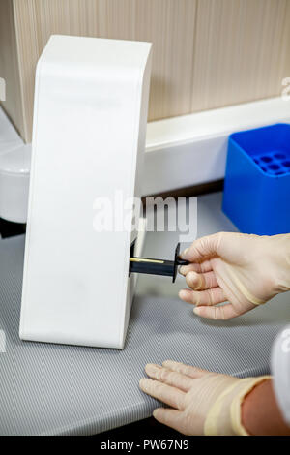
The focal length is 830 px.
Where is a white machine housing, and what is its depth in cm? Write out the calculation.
Pixel: (74, 187)
Edge pixels: (72, 344), (98, 39)
Span in the image = √((98 − 72)² + (344 − 39)²) = 306 px
Actual span ≈ 47.6 cm
Depth = focal length × actual span ÷ span in the image = 830 × 47.6 ÷ 306 = 129.1 cm
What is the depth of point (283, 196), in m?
1.50
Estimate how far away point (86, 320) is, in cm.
132.4
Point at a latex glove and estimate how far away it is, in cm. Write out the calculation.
Pixel: (197, 398)
Edge pixels: (140, 383), (240, 409)
Span in the image = √((240 − 140)² + (409 − 383)²) = 103 px
Actual span ≈ 15.4 cm
Depth = focal length × actual span ÷ span in the image = 830 × 15.4 ÷ 103 = 124.1 cm
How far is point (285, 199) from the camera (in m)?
1.50
